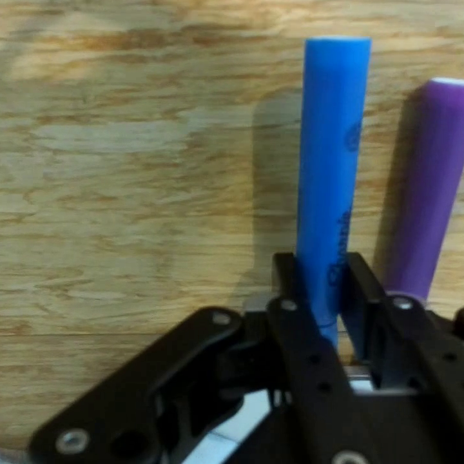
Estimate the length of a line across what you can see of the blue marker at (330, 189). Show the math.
Actual size ≈ 1.6 cm
Opposite edges: (298, 186), (353, 192)
Size in pixels = √((353 − 298)² + (192 − 186)²) = 55 px
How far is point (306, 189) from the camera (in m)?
0.140
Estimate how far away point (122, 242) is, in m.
0.185
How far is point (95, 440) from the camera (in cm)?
8.2
